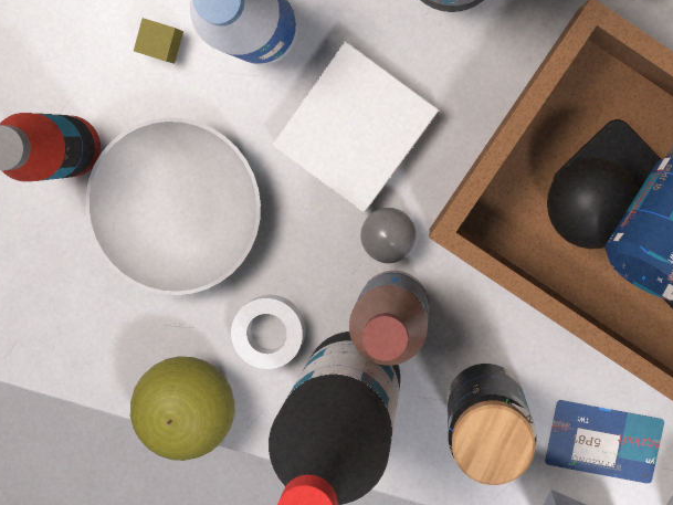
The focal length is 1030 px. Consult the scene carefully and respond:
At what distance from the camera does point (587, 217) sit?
71.7cm

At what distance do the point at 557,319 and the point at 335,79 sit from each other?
9.60 inches

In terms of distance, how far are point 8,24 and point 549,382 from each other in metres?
0.511

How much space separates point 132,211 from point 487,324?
29.5 cm

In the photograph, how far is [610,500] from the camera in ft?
2.673

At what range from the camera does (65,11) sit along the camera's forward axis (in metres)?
0.814

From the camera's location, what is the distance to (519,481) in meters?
0.820

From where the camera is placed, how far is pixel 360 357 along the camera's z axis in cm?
73.2

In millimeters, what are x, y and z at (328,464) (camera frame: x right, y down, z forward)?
(-4, 117, 565)

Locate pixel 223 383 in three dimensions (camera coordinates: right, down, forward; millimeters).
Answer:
(-86, 101, 791)

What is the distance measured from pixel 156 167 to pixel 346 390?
279 mm

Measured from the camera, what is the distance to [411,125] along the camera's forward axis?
77.5 cm

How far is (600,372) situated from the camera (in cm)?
80.4

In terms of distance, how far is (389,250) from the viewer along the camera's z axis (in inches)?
30.27
